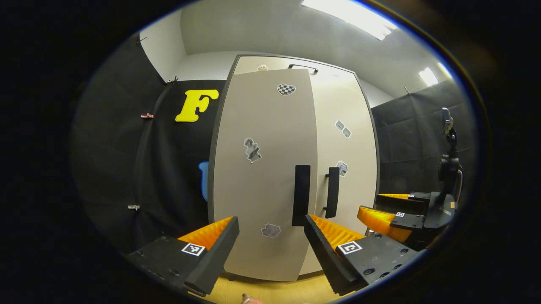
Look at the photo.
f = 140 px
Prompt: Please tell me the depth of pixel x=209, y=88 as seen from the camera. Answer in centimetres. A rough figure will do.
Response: 81

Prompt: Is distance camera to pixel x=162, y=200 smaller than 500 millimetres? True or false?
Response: False

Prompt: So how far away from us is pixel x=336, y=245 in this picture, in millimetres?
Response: 71

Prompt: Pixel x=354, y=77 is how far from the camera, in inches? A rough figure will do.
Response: 17

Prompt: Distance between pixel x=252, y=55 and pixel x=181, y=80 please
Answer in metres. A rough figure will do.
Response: 0.76

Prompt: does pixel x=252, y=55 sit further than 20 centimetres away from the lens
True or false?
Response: True

